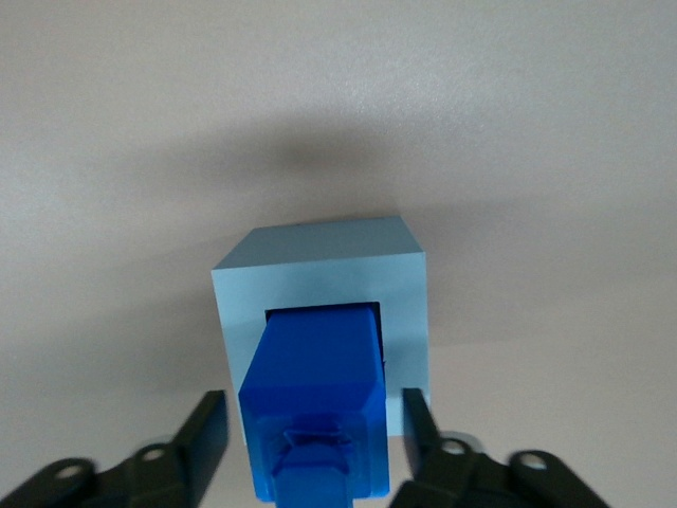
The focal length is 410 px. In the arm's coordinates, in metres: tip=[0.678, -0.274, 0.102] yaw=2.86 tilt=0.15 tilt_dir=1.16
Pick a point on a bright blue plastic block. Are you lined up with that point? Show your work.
Bright blue plastic block: pixel (313, 386)
Going straight down, the gripper lands at: (317, 394)
Offset right in the picture ≈ 0.001 m
Offset up in the picture ≈ 0.019 m
Picture right, in the arm's axes = (cos(yaw), sin(yaw)) = (cos(2.86), sin(2.86)) = (-0.961, 0.278)
Picture up, in the arm's axes = (-sin(yaw), cos(yaw)) = (-0.278, -0.961)
Move = offset right · picture right + offset up · picture up = 0.001 · (-0.961, 0.278) + 0.019 · (-0.278, -0.961) = (-0.006, -0.018) m
Target = tip + move = (0.678, -0.274) + (-0.006, -0.018) = (0.672, -0.292) m
Length of the move = √((-0.006)² + (-0.018)²) = 0.019 m
Lined up (within 0.02 m)? 0.019 < 0.02, so yes
